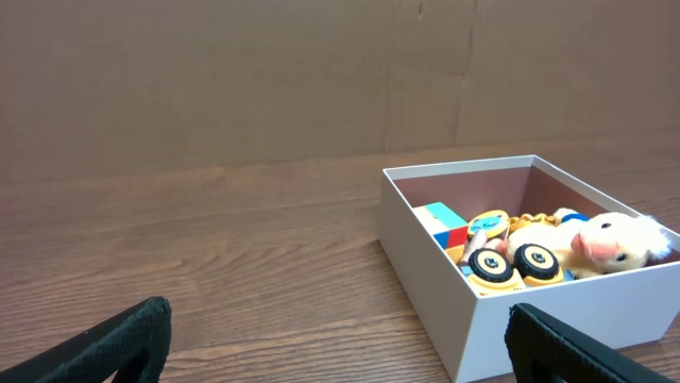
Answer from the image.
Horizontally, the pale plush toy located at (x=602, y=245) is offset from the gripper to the right.
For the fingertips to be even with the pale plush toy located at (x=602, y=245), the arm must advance 15.2 cm.
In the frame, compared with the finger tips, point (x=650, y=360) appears lower.
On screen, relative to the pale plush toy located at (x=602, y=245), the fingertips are lower.
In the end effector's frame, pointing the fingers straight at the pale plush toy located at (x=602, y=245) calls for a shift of 20.6 cm to the right and 8.2 cm down.
